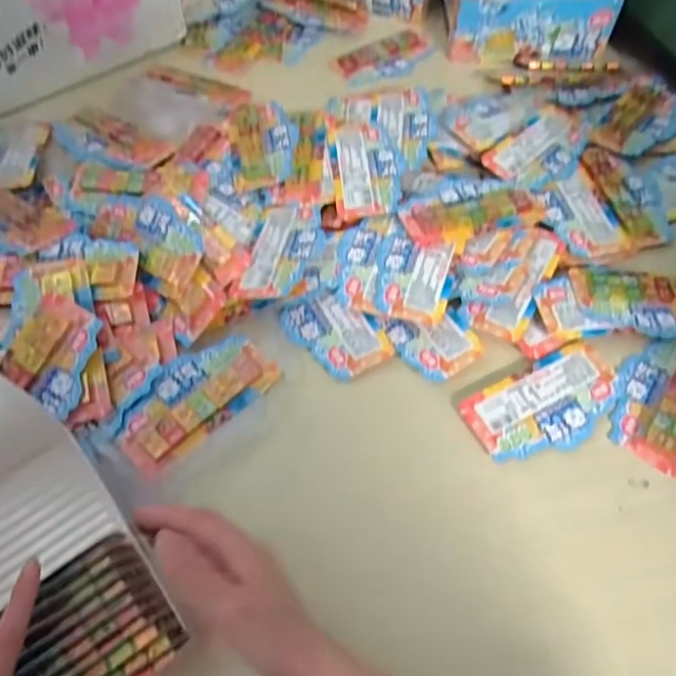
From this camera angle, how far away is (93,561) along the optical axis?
0.41 meters

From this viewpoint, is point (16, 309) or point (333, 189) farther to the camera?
point (333, 189)

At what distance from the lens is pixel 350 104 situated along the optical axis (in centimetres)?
73.4

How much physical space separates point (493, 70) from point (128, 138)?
46.8 cm

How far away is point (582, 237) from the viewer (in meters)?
0.61

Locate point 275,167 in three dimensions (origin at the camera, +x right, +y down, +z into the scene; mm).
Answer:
(-68, -186, 650)

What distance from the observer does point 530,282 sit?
22.75 inches

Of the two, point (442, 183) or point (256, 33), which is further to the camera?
point (256, 33)

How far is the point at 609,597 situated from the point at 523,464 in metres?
0.12

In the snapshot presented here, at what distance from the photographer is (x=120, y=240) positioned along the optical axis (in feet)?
1.88

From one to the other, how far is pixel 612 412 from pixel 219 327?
1.206ft

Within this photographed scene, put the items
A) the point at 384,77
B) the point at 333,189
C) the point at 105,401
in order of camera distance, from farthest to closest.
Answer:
1. the point at 384,77
2. the point at 333,189
3. the point at 105,401

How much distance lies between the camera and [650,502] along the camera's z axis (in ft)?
1.61

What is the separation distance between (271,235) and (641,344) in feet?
1.22

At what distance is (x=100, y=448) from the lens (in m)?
0.50

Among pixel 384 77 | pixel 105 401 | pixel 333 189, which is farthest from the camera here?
pixel 384 77

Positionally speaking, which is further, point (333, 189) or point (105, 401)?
point (333, 189)

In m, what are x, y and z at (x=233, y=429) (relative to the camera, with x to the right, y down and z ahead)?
(-0.091, 0.080, 0.522)

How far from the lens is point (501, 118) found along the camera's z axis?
697mm

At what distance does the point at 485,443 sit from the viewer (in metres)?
0.51

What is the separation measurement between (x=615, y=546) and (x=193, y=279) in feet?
1.39

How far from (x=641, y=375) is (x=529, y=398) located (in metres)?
0.11

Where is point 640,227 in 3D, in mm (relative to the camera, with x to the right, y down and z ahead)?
(318, -117, 628)
